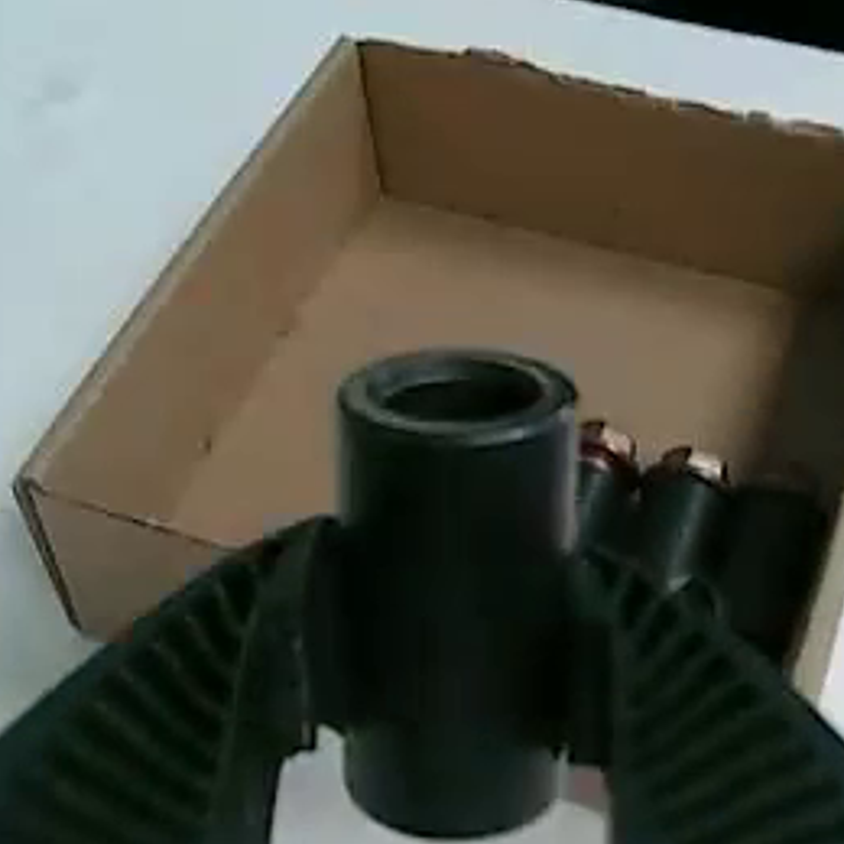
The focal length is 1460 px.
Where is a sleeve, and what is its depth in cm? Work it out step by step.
Pixel: (456, 521)
Edges: (453, 839), (458, 349)
Size in the image = sqrt((458 - 453)^2 + (839 - 349)^2) = 490 px
Physical size: about 4.5 cm
Distance = focal length * physical size / size in the image = 1460 * 4.5 / 490 = 13.4 cm
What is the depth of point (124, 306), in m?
0.38
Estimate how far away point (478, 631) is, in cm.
12.7
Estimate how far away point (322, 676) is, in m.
0.13
